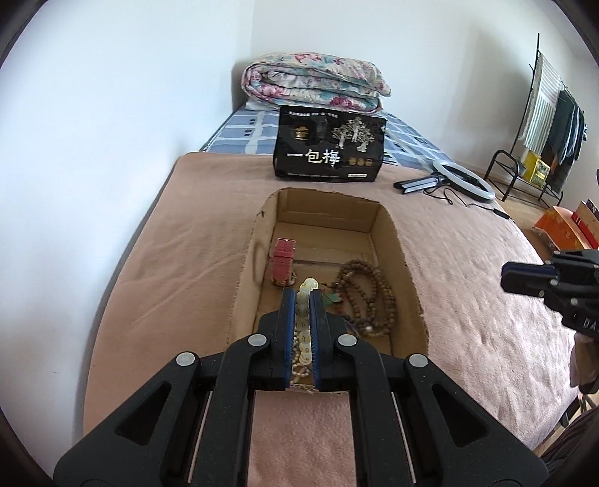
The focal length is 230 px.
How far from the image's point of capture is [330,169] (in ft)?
1.513

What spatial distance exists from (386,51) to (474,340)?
170.3cm

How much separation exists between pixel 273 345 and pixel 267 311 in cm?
17.6

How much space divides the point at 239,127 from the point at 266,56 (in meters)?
0.426

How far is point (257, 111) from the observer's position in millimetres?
974

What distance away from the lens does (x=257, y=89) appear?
2.911ft

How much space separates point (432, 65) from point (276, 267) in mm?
1885

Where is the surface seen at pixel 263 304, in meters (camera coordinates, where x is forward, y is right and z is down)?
(0.252, -0.042, 0.077)

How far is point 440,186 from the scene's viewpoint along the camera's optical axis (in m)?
0.552

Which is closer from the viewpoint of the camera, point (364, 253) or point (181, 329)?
point (181, 329)

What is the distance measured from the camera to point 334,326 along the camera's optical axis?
0.090 metres

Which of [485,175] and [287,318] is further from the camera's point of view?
[485,175]

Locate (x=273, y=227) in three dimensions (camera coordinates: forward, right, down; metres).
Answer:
(0.339, -0.039, -0.013)

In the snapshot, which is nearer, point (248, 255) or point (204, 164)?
point (248, 255)

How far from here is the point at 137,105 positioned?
0.267 m

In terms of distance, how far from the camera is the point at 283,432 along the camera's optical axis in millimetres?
155

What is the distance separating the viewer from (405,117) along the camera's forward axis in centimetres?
146.4

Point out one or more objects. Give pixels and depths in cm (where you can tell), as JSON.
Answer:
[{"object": "red watch", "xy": [282, 260], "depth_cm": 24.1}, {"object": "pink blanket-covered bed", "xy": [468, 306], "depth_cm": 26.9}, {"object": "brown wooden bead necklace", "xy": [368, 295]}]
